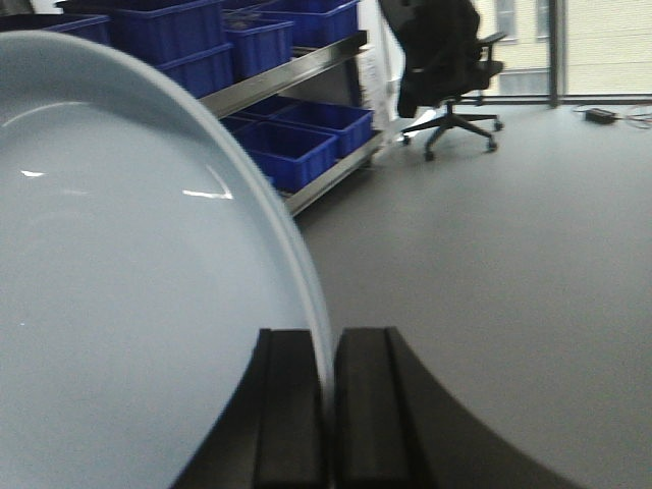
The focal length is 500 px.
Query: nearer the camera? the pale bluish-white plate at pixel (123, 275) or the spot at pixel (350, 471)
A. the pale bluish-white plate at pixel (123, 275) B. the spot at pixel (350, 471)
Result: B
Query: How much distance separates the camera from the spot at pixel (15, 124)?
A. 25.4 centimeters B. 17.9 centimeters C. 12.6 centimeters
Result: B
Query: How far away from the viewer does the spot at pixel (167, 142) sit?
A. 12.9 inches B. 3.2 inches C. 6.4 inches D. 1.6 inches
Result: C
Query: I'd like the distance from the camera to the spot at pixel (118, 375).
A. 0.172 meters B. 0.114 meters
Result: A
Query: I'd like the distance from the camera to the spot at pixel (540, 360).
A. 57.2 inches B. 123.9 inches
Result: A
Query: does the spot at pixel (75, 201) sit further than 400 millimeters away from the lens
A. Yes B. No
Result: B
